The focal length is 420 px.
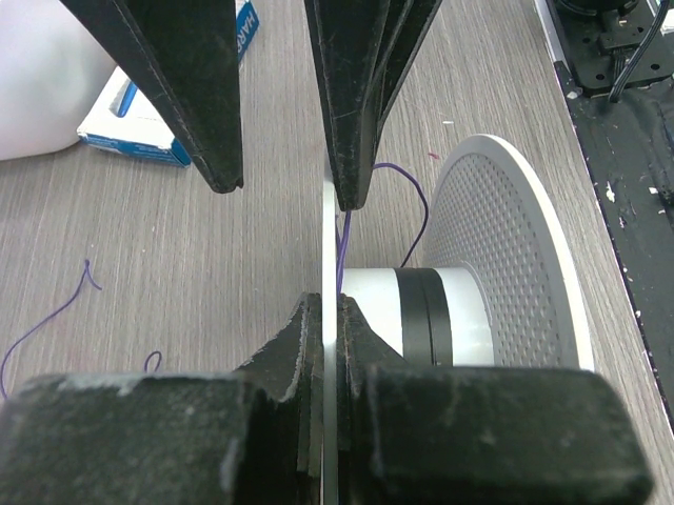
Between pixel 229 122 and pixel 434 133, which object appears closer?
pixel 229 122

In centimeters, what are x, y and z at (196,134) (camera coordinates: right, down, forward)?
(-4.3, -3.7, 12.5)

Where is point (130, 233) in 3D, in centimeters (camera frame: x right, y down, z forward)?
(-19.4, -2.0, 38.3)

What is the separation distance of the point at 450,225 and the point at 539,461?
177mm

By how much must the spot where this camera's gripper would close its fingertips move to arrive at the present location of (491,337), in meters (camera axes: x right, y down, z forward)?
(0.062, 0.013, 0.008)

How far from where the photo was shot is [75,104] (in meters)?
0.41

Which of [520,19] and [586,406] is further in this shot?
[520,19]

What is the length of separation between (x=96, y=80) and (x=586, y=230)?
476mm

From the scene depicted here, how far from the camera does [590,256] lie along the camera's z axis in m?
0.29

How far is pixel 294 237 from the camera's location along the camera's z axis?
1.137ft

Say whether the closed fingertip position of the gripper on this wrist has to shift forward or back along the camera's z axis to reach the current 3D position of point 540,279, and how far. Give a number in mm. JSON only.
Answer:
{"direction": "back", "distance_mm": 31}

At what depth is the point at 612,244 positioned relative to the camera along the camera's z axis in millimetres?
294

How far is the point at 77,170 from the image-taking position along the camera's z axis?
16.74 inches

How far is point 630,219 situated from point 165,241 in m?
0.38

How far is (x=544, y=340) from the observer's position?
117mm

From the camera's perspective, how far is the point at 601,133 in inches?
12.75

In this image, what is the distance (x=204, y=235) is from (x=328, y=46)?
301 mm

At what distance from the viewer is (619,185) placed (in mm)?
306

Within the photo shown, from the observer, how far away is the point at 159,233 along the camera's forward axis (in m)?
0.38

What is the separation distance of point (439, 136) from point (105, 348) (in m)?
0.34

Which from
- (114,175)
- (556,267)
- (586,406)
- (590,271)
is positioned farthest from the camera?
(114,175)

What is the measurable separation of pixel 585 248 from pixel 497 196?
0.634 feet

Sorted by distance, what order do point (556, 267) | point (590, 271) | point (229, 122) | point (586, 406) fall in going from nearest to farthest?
point (586, 406) < point (556, 267) < point (229, 122) < point (590, 271)

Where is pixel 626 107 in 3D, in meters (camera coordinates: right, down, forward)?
(0.231, -0.118, 0.327)

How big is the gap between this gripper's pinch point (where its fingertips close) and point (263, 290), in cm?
19.4

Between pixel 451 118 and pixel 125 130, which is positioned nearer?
pixel 451 118

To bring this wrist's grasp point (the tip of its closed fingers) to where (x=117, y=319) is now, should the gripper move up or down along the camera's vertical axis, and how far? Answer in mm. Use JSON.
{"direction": "down", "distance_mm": 37}
